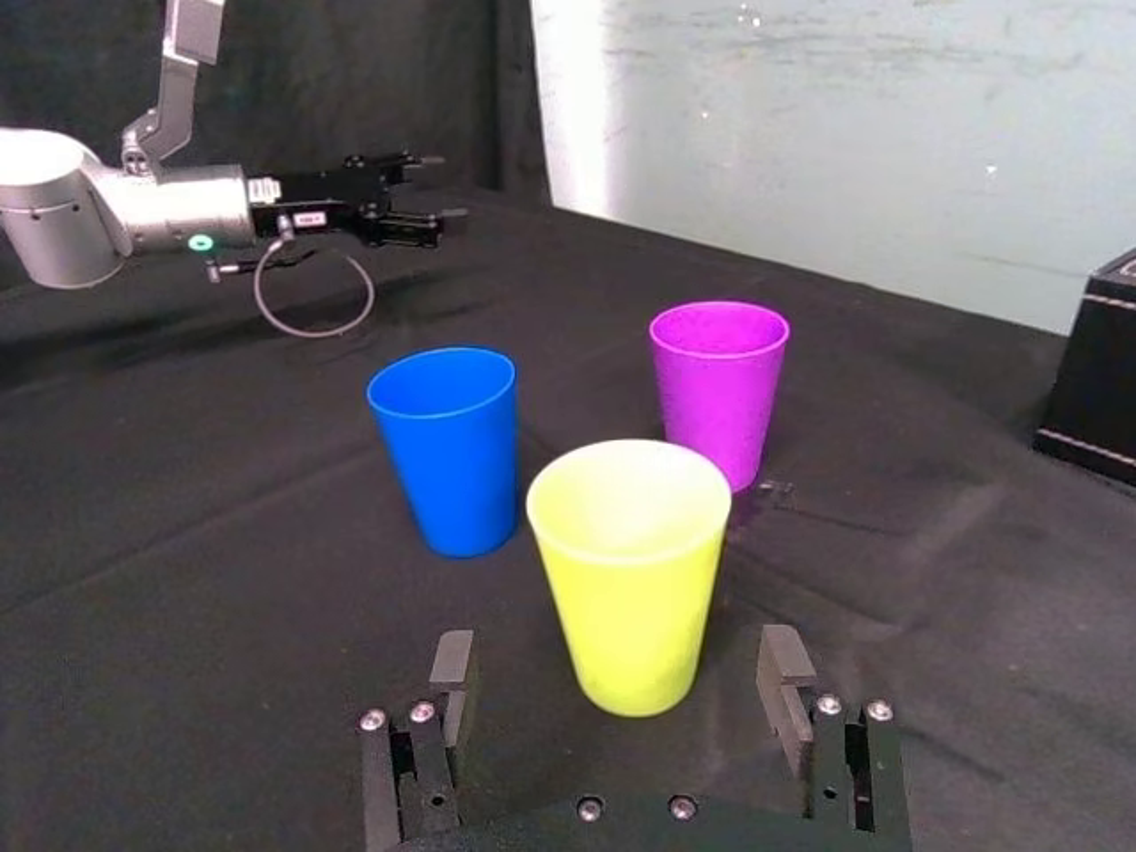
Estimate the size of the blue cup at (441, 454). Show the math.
Physical size: about 9.5 cm
Endpoints: (440, 348), (443, 554)
Size in pixels = sqrt((443 - 440)^2 + (554 - 348)^2) = 206 px
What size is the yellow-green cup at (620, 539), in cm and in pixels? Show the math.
Physical size: about 9.2 cm
Endpoints: (588, 696), (641, 440)
Size in pixels = sqrt((641 - 588)^2 + (696 - 440)^2) = 261 px
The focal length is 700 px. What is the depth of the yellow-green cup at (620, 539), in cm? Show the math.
Distance from the camera = focal length * physical size / size in pixels = 700 * 9.2 / 261 = 24.7 cm
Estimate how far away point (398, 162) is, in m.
0.54
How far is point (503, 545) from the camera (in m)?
0.33
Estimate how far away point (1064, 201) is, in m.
0.66
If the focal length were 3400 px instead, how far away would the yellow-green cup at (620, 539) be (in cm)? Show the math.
Distance from the camera = focal length * physical size / size in pixels = 3400 * 9.2 / 261 = 119.8 cm
